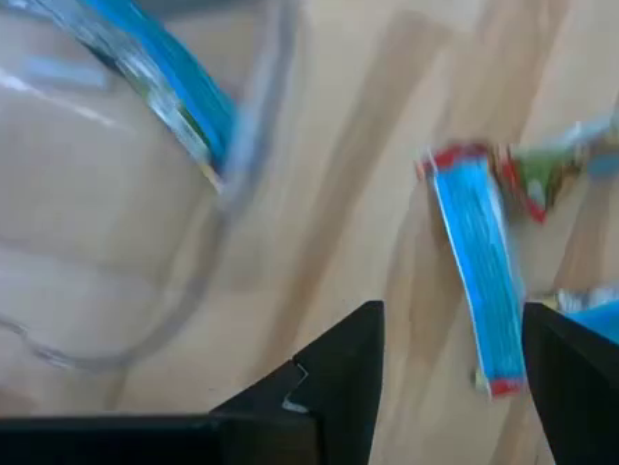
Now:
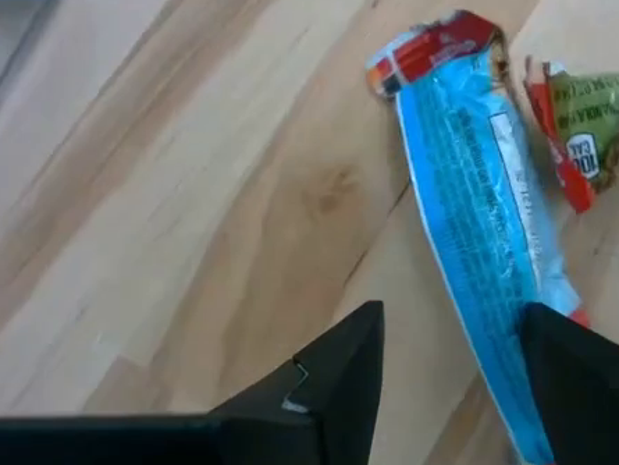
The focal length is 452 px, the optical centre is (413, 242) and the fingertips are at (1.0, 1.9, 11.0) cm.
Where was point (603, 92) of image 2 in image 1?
[542, 159]
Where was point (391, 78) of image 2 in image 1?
[430, 169]
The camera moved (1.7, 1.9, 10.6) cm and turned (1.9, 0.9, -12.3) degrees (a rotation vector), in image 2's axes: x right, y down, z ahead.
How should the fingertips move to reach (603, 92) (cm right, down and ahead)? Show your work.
Match in image 1: (542, 159)
Lens distortion: small
With the camera's turn undone = (542, 159) rotated by (-1.9, -0.9, 12.3) degrees = (547, 203)
Shift in y = 203 - 92 = 111 px
Pixels from centre = 203 - 242 = -39 px
Depth = (focal length · move down - pixels from centre · move ahead) / shift = (452 · 1.9 - (-39) · 10.6) / 111 = (858.8 - (-413.4)) / 111 = 1272.2 / 111 = 11.5 cm
Right of the camera = (x - centre x) · depth / focal length = (603 - 413) · 11.5 / 452 = 4.8 cm
Down from the camera = (y - centre y) · depth / focal length = (92 - 242) · 11.5 / 452 = -3.8 cm
Offset = (right, down, depth) - fingertips = (4.8, -3.8, 11.5) - (1.0, 1.9, 11.0) = (3.8, -5.7, 0.5) cm
Between the fingers? no
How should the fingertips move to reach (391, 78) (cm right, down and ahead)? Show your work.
Match in image 1: (430, 169)
Lens distortion: small
With the camera's turn undone = (430, 169) rotated by (-1.9, -0.9, 12.3) degrees = (436, 189)
Shift in y = 189 - 78 = 111 px
Pixels from centre = 189 - 242 = -53 px
Depth = (focal length · move down - pixels from centre · move ahead) / shift = (452 · 1.9 - (-53) · 10.6) / 111 = (858.8 - (-561.8)) / 111 = 1420.6 / 111 = 12.8 cm
Right of the camera = (x - centre x) · depth / focal length = (391 - 413) · 12.8 / 452 = -0.6 cm
Down from the camera = (y - centre y) · depth / focal length = (78 - 242) · 12.8 / 452 = -4.6 cm
Offset = (right, down, depth) - fingertips = (-0.6, -4.6, 12.8) - (1.0, 1.9, 11.0) = (-1.6, -6.5, 1.8) cm
Between the fingers? no
